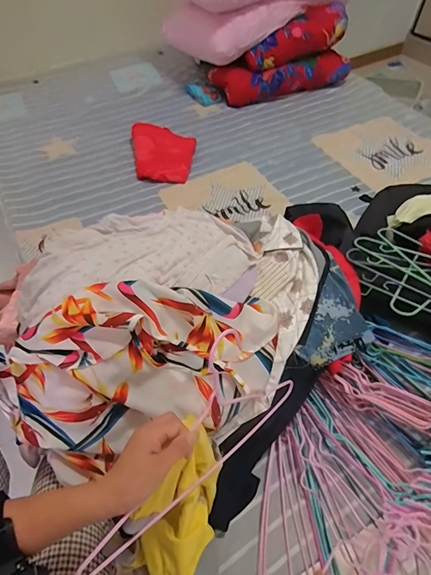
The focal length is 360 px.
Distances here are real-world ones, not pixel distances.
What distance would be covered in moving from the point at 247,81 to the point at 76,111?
0.686m

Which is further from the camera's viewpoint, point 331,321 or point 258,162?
point 258,162

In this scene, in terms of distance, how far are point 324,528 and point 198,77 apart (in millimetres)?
1720

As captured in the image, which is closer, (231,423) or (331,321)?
(231,423)

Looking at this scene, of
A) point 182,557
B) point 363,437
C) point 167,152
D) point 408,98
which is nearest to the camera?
point 182,557

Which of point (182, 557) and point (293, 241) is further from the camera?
point (293, 241)

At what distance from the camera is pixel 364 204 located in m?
1.129

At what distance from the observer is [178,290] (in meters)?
0.577

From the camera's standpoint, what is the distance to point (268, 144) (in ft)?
4.359

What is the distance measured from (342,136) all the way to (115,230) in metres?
1.058

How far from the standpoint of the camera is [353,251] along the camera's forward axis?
843 mm

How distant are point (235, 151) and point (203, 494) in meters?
1.105

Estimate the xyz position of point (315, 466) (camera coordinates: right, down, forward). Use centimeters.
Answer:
(17.4, 31.9, 63.4)

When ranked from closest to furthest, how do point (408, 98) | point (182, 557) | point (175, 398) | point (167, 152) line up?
point (182, 557), point (175, 398), point (167, 152), point (408, 98)

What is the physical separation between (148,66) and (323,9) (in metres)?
0.738

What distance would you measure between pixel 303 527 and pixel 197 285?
440 millimetres

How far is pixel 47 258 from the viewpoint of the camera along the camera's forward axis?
0.580 m

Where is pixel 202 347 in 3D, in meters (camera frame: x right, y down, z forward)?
(-0.023, 0.102, 0.600)

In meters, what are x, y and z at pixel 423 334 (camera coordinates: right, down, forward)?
(0.455, 0.109, 0.834)

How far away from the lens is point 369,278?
80.6 cm

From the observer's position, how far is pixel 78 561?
1.501 feet

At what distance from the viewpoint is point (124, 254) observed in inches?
23.53

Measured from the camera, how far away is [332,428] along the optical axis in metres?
0.663
